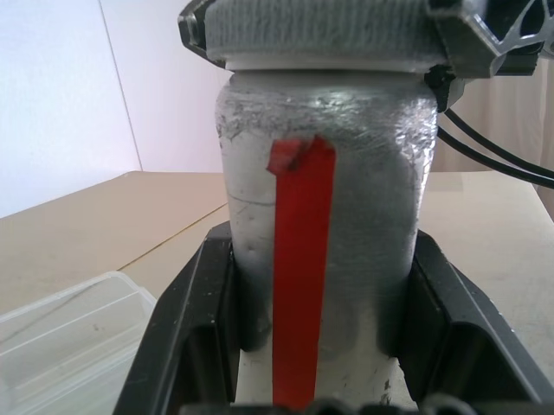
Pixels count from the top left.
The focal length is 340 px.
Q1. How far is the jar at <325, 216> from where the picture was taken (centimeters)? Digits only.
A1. 5.9

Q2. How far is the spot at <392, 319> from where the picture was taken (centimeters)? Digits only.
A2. 7.1

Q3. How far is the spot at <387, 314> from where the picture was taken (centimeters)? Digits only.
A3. 6.9

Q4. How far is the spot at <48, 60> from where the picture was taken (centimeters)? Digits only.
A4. 71.4

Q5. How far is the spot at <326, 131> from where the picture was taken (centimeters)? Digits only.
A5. 5.6

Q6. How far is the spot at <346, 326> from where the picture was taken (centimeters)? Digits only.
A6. 6.7

